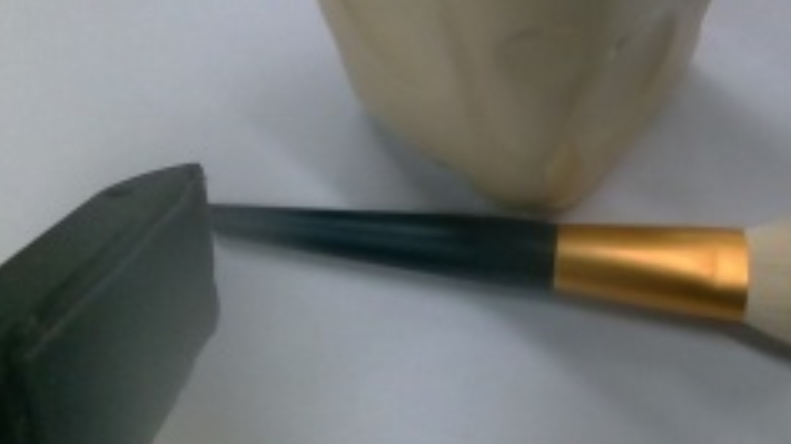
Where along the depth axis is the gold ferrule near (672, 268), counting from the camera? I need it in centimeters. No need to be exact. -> About 18 centimeters
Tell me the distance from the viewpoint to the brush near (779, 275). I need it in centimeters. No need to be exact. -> About 17 centimeters
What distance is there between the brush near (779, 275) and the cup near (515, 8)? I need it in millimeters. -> About 95 millimeters
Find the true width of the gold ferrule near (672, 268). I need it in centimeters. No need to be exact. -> About 2 centimeters
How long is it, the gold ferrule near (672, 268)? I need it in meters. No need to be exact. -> About 0.05 meters
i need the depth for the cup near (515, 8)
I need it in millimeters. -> About 122 millimeters
